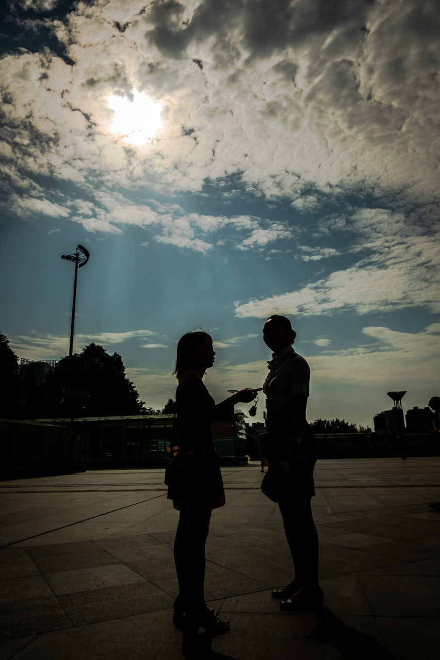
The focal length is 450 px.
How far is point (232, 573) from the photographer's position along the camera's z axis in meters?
3.41

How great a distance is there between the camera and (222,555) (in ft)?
13.2

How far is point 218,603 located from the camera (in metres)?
2.78

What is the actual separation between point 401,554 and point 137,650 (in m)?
2.58

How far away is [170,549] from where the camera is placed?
426 centimetres

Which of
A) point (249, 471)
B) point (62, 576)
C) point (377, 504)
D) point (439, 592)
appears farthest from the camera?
point (249, 471)

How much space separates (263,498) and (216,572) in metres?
5.16

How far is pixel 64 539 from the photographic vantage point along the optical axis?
193 inches

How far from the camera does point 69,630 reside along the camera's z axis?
2.43 meters

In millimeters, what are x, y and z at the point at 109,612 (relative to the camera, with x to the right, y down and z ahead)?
(-661, 1692, 2674)

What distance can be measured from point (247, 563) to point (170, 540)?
1.28m

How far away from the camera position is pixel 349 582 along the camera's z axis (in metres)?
3.09

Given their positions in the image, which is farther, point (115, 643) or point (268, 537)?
point (268, 537)

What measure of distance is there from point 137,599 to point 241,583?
2.41 feet

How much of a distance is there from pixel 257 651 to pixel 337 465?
20779mm

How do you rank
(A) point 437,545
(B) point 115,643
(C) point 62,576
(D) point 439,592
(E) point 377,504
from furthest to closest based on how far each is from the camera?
(E) point 377,504 > (A) point 437,545 > (C) point 62,576 > (D) point 439,592 > (B) point 115,643

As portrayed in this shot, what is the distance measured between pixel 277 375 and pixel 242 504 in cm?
540

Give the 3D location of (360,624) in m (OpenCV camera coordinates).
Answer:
(0.74, 1.55, 2.35)

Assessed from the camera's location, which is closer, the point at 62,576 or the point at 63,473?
the point at 62,576

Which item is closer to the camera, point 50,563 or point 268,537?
point 50,563

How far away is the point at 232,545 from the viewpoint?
14.5 ft

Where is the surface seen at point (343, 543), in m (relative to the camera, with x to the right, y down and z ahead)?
(1.20, 2.07, 4.33)

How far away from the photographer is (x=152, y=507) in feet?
24.3
